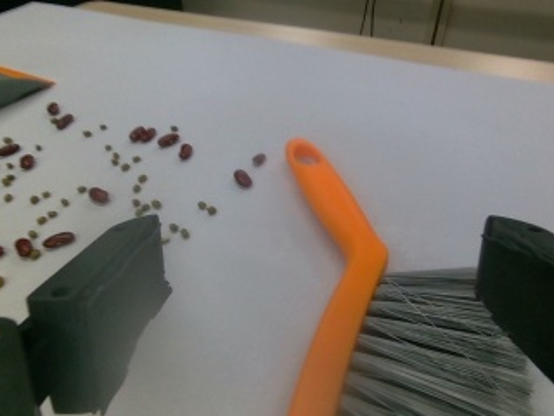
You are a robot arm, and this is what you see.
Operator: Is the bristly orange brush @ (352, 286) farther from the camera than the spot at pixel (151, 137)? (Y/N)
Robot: N.
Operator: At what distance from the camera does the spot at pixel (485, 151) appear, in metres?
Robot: 0.249 m.
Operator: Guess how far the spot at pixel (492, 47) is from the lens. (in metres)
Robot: 1.242 m.
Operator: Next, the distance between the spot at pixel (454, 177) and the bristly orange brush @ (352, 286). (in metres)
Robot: 0.117 m.
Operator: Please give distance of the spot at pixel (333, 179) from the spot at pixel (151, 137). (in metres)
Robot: 0.144 m.
